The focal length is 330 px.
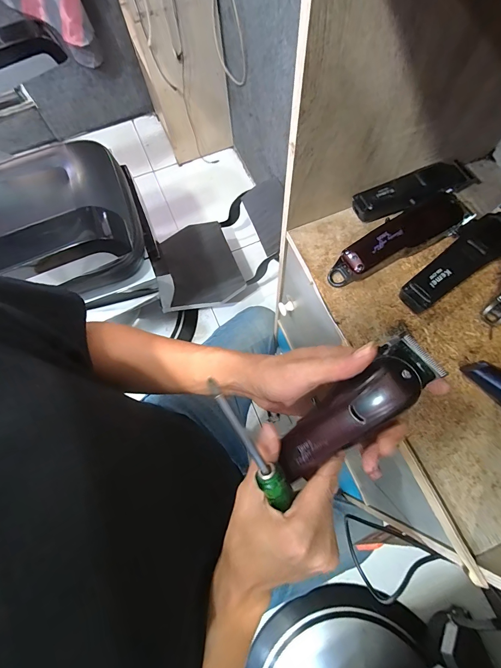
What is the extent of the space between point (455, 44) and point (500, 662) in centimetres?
150.2

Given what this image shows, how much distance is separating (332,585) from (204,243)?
4.009 ft

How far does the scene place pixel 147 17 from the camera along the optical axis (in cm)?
106.8

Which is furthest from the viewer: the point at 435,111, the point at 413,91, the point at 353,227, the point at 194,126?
the point at 194,126

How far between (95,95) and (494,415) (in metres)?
1.999

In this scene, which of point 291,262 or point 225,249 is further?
point 225,249

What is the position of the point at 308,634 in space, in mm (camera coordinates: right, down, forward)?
(176, 920, 996)

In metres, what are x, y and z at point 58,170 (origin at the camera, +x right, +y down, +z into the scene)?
(-0.501, -0.427, 0.851)

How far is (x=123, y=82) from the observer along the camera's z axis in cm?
153.8

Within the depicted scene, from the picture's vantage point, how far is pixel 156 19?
1076mm

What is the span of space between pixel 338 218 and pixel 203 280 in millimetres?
892

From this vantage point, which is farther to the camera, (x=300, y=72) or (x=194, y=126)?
(x=194, y=126)

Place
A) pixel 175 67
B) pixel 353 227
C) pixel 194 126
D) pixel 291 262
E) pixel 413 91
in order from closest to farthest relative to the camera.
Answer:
pixel 413 91 → pixel 353 227 → pixel 291 262 → pixel 175 67 → pixel 194 126

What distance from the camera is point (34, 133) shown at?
5.321ft

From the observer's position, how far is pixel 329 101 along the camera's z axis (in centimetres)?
26.4

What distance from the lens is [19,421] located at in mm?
202

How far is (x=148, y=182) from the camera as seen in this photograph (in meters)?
1.549

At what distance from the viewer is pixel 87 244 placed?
0.536m

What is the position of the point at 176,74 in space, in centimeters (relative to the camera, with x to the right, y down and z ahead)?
(-28.7, -100.1, 125.7)

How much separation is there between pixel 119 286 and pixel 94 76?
130.0cm

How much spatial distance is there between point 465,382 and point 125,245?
538mm

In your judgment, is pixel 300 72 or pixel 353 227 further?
pixel 353 227

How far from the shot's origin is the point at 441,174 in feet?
1.271
